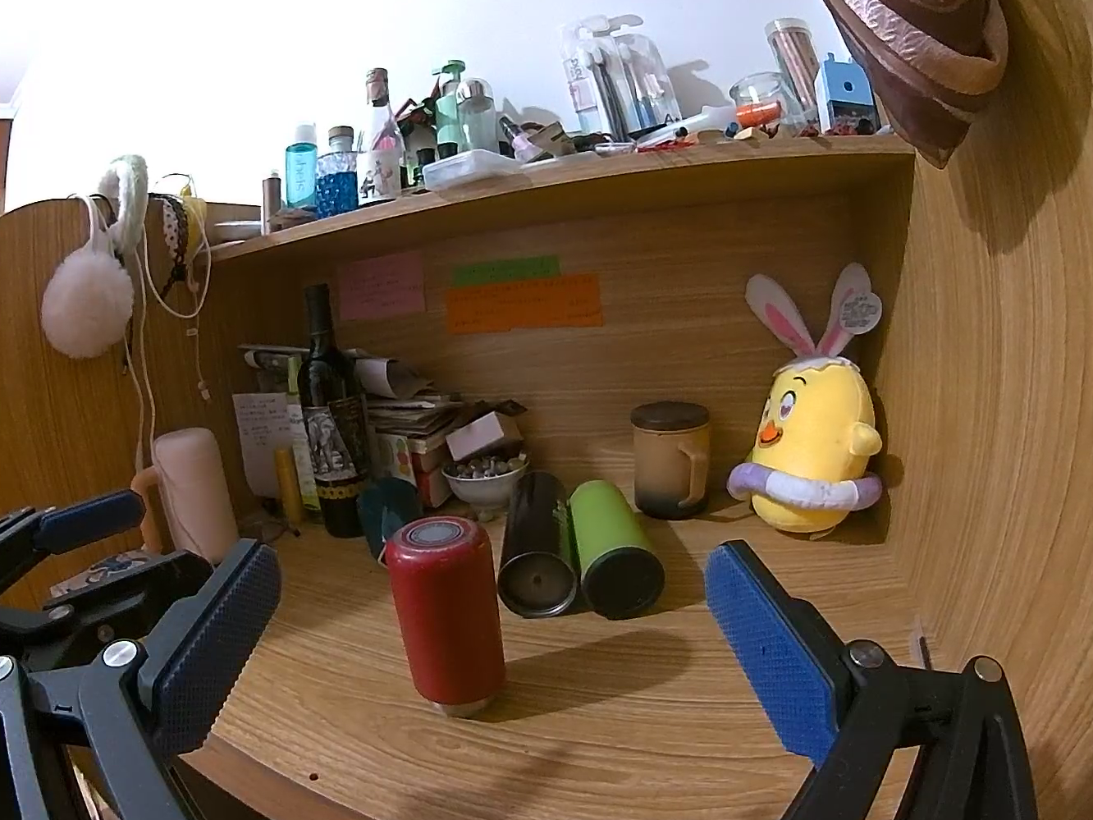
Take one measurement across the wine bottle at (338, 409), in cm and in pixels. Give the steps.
Actual span ≈ 7.2 cm
Opposite edges: (303, 415), (364, 406)
Span in the image = √((364 − 303)² + (415 − 406)²) = 62 px
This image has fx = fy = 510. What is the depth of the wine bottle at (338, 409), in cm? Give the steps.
Depth = focal length × actual span ÷ span in the image = 510 × 7.2 ÷ 62 = 59.2 cm
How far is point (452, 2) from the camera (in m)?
0.584
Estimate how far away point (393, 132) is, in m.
0.476
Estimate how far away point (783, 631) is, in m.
0.073
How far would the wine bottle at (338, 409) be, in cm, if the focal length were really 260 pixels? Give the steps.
Depth = focal length × actual span ÷ span in the image = 260 × 7.2 ÷ 62 = 30.2 cm
